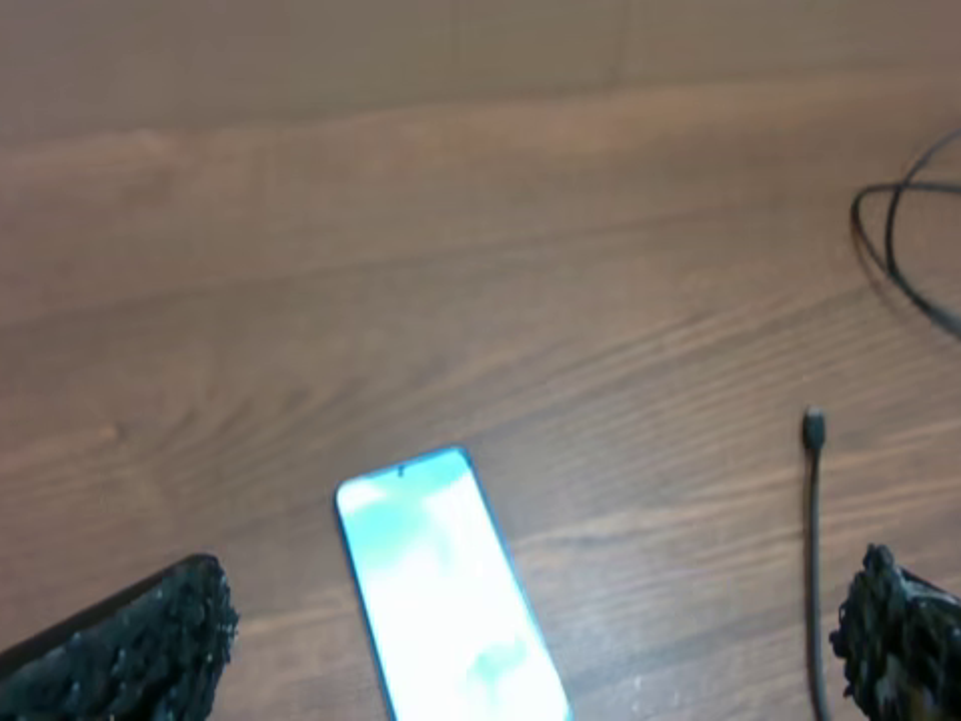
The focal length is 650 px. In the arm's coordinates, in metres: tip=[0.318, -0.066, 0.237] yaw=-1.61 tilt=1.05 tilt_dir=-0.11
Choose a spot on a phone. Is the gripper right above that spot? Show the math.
Phone: at (463, 659)
Going straight down, the gripper lands: below the image
Error right in the image: about -0.008 m
Error up in the image: about 0.029 m
Image right, in the arm's axes = (cos(yaw), sin(yaw)) = (cos(-1.61), sin(-1.61)) = (-0.039, -0.999)
Image up, in the arm's axes = (-sin(yaw), cos(yaw)) = (0.999, -0.039)
Move = error right * image right + error up * image up = -0.008 * (-0.039, -0.999) + 0.029 * (0.999, -0.039) = (0.029, 0.007) m
Goal = tip + move = (0.318, -0.066) + (0.029, 0.007) = (0.347, -0.059) m
Distance to move = sqrt(0.029^2 + 0.007^2) = 0.030 m
Lined up (within 0.02 m)? 0.030 >= 0.02, so no
